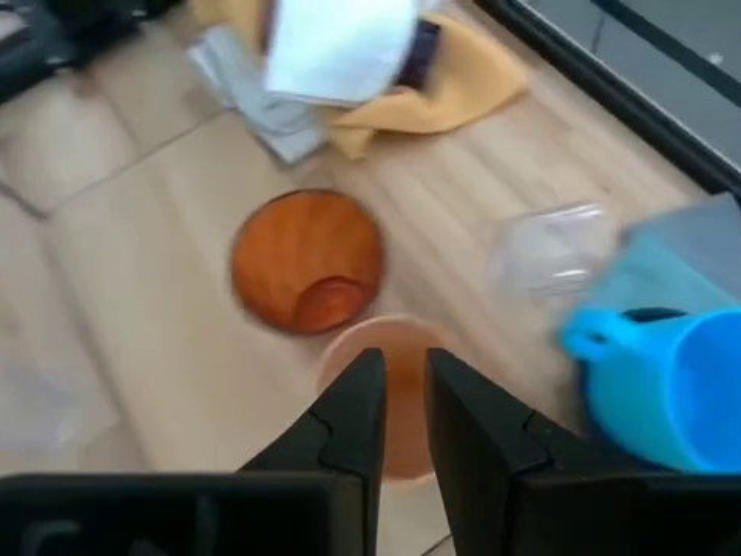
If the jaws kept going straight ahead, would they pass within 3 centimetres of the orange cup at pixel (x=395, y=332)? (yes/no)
no
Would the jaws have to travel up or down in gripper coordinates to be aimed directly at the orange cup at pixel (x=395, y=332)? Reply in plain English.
To aim directly at the orange cup at pixel (x=395, y=332), the end effector must shift, in its own frame, down.
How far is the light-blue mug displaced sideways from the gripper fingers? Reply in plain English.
Lining my fingers up with the light-blue mug takes a sideways move of 20.6 centimetres to the right.
